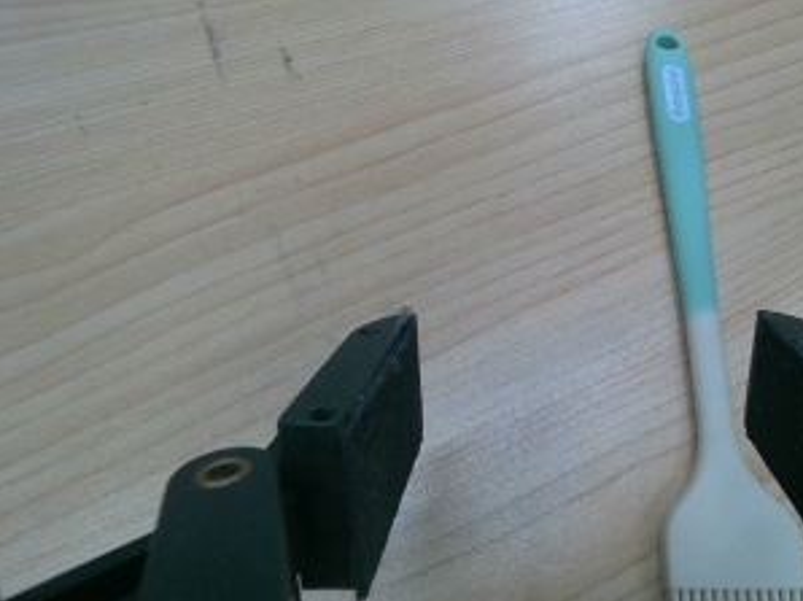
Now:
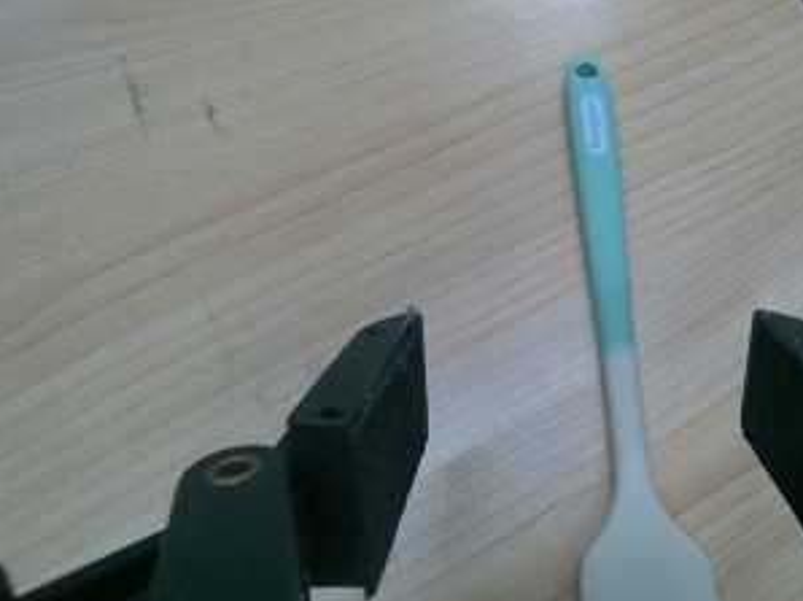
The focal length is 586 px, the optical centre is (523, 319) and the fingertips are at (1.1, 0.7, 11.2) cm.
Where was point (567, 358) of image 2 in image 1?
[648, 319]
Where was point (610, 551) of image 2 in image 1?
[696, 513]
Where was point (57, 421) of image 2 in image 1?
[124, 348]
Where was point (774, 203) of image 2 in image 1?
out of view
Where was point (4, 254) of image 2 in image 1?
[76, 182]
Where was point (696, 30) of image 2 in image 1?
[773, 14]
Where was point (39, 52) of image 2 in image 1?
out of view
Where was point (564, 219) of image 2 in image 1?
[644, 184]
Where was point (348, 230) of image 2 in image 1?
[425, 180]
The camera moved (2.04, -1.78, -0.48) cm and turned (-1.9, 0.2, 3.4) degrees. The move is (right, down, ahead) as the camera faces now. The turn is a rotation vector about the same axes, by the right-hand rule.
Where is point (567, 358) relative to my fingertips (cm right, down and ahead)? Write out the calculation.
Match in image 1: (648, 319)
Lens distortion: small
Without the rotation = (648, 319) rotated by (1.9, -0.2, -3.4) degrees = (645, 292)
Parallax in x = 645 - 567 = 78 px
Pixels from centre = 645 - 523 = 122 px
Depth = (focal length · move right - pixels from centre · move ahead) / parallax = (586 · 2.04 - 122 · (-0.48)) / 78 = (1195.44 - (-58.56)) / 78 = 1254 / 78 = 16.1 cm
Right of the camera = (x - centre x) · depth / focal length = (567 - 523) · 16.1 / 586 = 1.2 cm
Down from the camera = (y - centre y) · depth / focal length = (358 - 319) · 16.1 / 586 = 1.1 cm
From the fingertips = (right, down, depth) - fingertips = (1.2, 1.1, 16.1) - (1.1, 0.7, 11.2) = (0.1, 0.4, 4.9) cm
Between the fingers? no
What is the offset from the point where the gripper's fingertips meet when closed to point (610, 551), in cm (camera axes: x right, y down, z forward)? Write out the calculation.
Match in image 1: (696, 513)
Lens distortion: small
Without the rotation = (696, 513) rotated by (1.9, -0.2, -3.4) degrees = (703, 481)
Parallax in x = 703 - 610 = 93 px
Pixels from centre = 703 - 523 = 180 px
Depth = (focal length · move right - pixels from centre · move ahead) / parallax = (586 · 2.04 - 180 · (-0.48)) / 93 = (1195.44 - (-86.4)) / 93 = 1281.84 / 93 = 13.8 cm
Right of the camera = (x - centre x) · depth / focal length = (610 - 523) · 13.8 / 586 = 2.0 cm
Down from the camera = (y - centre y) · depth / focal length = (551 - 319) · 13.8 / 586 = 5.5 cm
From the fingertips = (right, down, depth) - fingertips = (2.0, 5.5, 13.8) - (1.1, 0.7, 11.2) = (0.9, 4.8, 2.6) cm
Between the fingers? no
